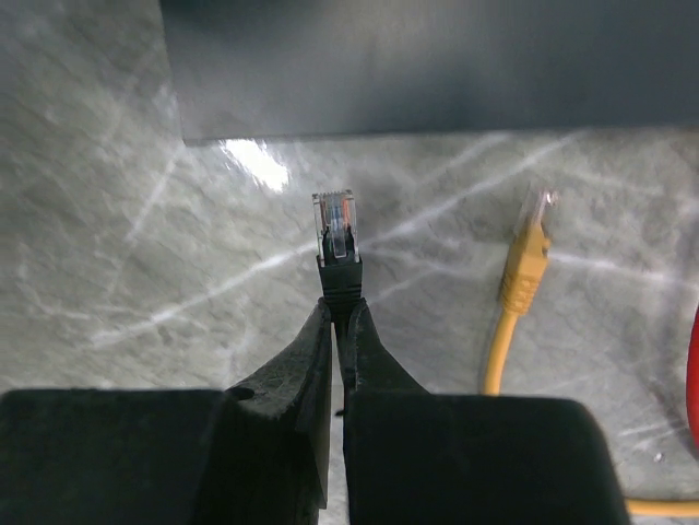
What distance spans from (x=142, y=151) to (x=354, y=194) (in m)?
0.07

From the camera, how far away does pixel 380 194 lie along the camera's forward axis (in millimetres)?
148

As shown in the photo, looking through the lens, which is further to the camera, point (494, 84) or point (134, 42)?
point (134, 42)

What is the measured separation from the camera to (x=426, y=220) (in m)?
0.15

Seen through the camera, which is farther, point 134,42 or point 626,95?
point 134,42

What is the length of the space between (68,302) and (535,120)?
0.18m

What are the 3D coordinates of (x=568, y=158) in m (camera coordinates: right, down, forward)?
(0.069, -0.034, 0.141)

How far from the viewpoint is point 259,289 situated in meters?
0.16

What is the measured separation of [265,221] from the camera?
154 millimetres

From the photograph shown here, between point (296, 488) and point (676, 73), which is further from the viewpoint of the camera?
point (676, 73)

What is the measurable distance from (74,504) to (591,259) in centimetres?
16.2

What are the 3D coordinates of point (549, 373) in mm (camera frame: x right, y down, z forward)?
(77, 45, 172)

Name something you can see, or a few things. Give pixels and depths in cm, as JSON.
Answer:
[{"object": "marble table", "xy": [120, 273], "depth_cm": 16.4}, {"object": "plug", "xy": [335, 235], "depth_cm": 12.5}, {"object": "switch box", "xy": [436, 66], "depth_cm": 11.0}]

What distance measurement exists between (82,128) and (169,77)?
37mm

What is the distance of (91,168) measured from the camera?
0.15m

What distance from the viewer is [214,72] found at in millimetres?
113

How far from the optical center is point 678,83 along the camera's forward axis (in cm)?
10.8

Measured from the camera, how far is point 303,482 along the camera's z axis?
0.06 m
